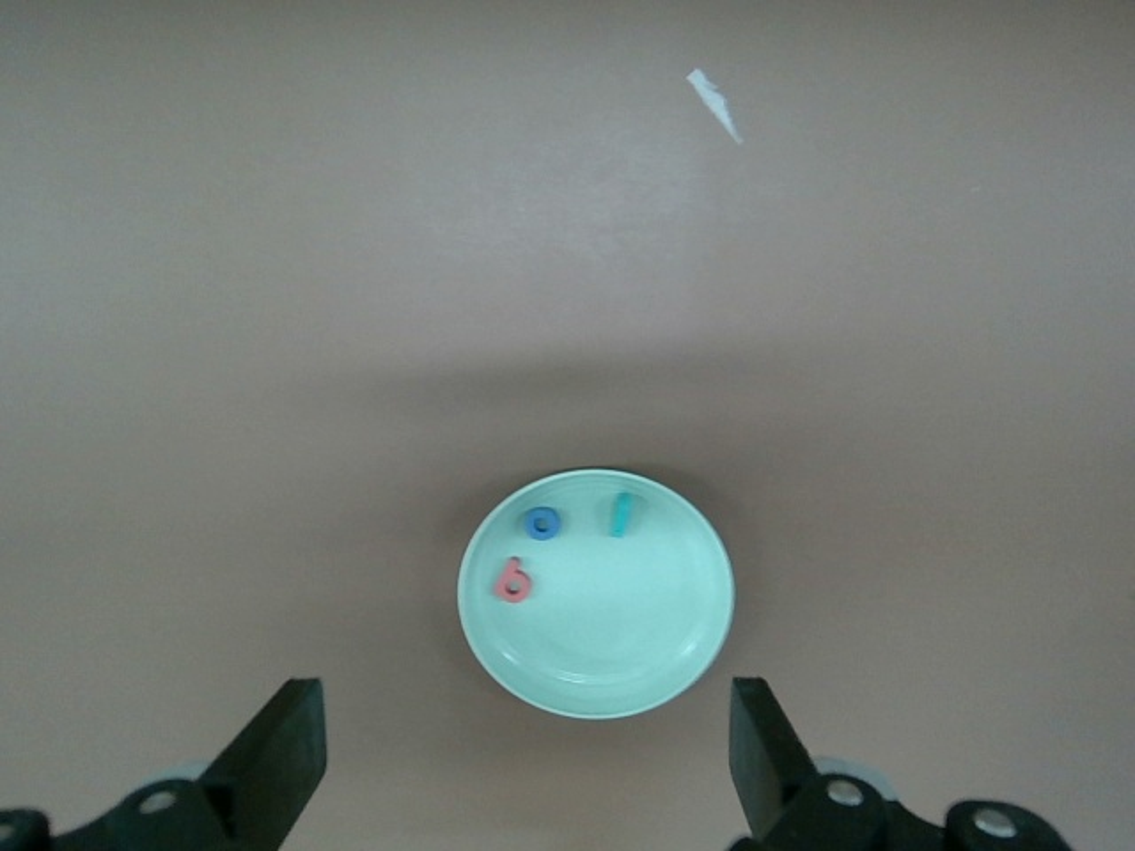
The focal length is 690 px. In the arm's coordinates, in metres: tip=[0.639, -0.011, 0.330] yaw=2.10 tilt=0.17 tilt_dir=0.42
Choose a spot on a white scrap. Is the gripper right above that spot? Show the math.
White scrap: pixel (713, 105)
Going straight down, the gripper lands at: (567, 400)
Offset right in the image ~ 0.097 m
Offset up in the image ~ 0.192 m
Image right, in the arm's axes = (cos(yaw), sin(yaw)) = (cos(2.10), sin(2.10)) = (-0.505, 0.863)
Image up, in the arm's axes = (-sin(yaw), cos(yaw)) = (-0.863, -0.505)
Move = offset right * image right + offset up * image up = 0.097 * (-0.505, 0.863) + 0.192 * (-0.863, -0.505) = (-0.215, -0.013) m
Goal = tip + move = (0.639, -0.011) + (-0.215, -0.013) = (0.424, -0.024) m
Length of the move = sqrt((-0.215)**2 + (-0.013)**2) = 0.215 m
Lined up (within 0.02 m)? 0.215 >= 0.02, so no
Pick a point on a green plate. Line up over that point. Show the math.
Green plate: pixel (621, 621)
Going straight down, the gripper lands at: (567, 400)
Offset right in the image ~ 0.039 m
Offset up in the image ~ -0.171 m
Image right, in the arm's axes = (cos(yaw), sin(yaw)) = (cos(2.10), sin(2.10)) = (-0.505, 0.863)
Image up, in the arm's axes = (-sin(yaw), cos(yaw)) = (-0.863, -0.505)
Move = offset right * image right + offset up * image up = 0.039 * (-0.505, 0.863) + (-0.171) * (-0.863, -0.505) = (0.128, 0.120) m
Goal = tip + move = (0.639, -0.011) + (0.128, 0.120) = (0.767, 0.109) m
Length of the move = sqrt(0.128**2 + 0.120**2) = 0.175 m
Lined up before the move (within 0.02 m)? 0.175 >= 0.02, so no
